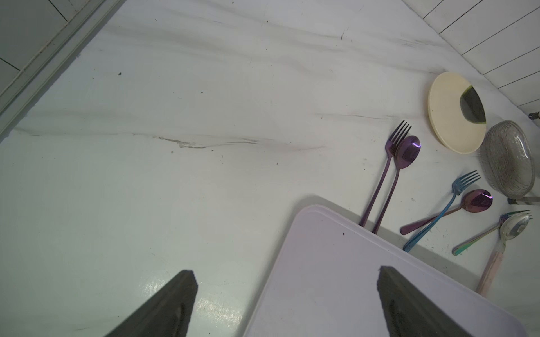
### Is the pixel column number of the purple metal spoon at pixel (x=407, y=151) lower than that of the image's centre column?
No

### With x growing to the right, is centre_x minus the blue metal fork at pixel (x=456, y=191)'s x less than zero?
Yes

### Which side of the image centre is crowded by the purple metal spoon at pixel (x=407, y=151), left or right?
Right

